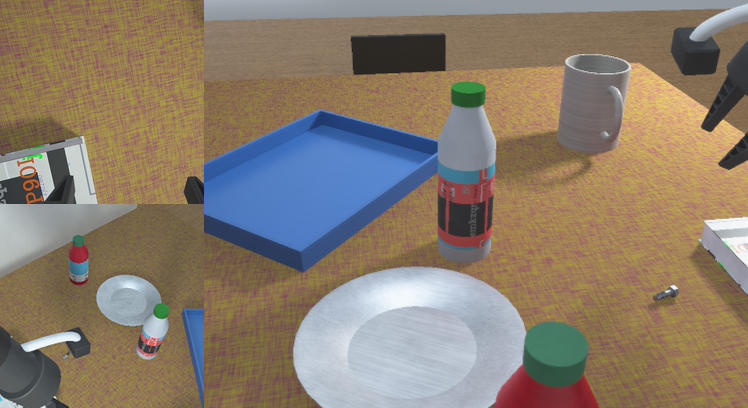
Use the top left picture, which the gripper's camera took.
Question: Between point (28, 203) and point (147, 120), which is further from where the shot was taken?
Answer: point (147, 120)

Question: How far into the scene is point (128, 173), counting from the camera? A rough figure will do.
Answer: about 20 centimeters

Question: Given 30 centimeters, is point (18, 90) nearer the camera than that? (yes/no)
Answer: yes

Question: what is distance of point (152, 20) to the camera
A rough figure will do.
Answer: about 19 centimeters

Question: How much distance separates the camera from point (198, 6)? A rough figure will do.
Answer: about 20 centimeters

